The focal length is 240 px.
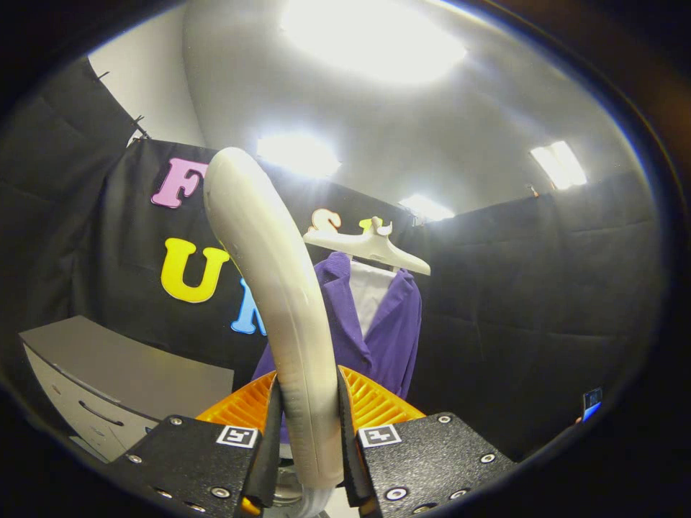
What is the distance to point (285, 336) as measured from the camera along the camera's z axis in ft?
0.321

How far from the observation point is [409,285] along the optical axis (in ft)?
1.716

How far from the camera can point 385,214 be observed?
4.601 ft

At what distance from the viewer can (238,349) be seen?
2.813ft

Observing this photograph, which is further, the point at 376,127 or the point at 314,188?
the point at 376,127

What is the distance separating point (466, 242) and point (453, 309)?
1.151 feet

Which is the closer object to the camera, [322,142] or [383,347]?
[383,347]

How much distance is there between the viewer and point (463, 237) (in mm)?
1006

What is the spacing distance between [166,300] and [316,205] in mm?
898

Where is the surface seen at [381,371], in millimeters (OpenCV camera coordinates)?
(83, 261, 430)

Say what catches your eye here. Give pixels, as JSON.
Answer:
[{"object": "grey cabinet", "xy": [116, 374]}, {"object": "purple garment", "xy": [397, 331]}, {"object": "small lit screen", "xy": [591, 402]}, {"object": "white hanger", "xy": [367, 247]}]

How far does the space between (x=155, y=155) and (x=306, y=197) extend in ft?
2.889

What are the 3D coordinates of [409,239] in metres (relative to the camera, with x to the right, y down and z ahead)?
(0.385, -0.135, 1.367)

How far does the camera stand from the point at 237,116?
1.944 meters

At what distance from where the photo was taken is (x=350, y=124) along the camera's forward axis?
1.955 m

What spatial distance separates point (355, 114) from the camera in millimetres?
1810

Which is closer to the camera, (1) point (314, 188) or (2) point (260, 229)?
(2) point (260, 229)

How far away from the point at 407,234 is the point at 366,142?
1415mm
